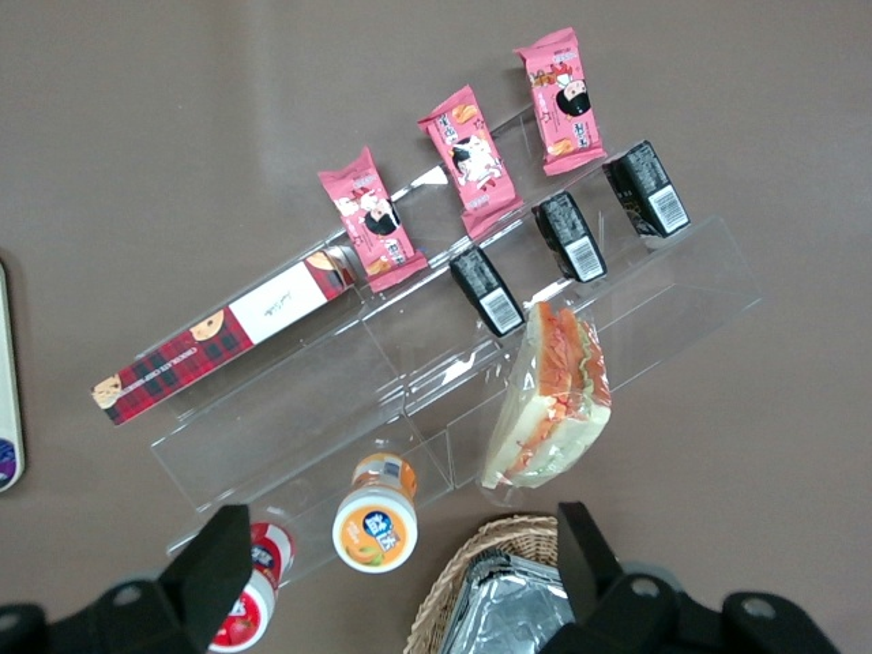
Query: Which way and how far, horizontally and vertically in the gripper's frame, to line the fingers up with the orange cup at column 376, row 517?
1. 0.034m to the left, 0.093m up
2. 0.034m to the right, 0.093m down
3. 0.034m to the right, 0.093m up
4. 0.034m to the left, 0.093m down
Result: 4
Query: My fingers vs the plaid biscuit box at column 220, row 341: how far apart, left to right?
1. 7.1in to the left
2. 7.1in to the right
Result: 1
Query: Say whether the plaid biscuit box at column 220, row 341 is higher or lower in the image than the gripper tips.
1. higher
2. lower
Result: 1
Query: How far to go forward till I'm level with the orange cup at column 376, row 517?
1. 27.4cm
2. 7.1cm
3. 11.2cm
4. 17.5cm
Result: 4
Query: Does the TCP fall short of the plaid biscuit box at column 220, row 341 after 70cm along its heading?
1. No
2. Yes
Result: 1
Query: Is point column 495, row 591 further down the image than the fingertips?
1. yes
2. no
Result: 1
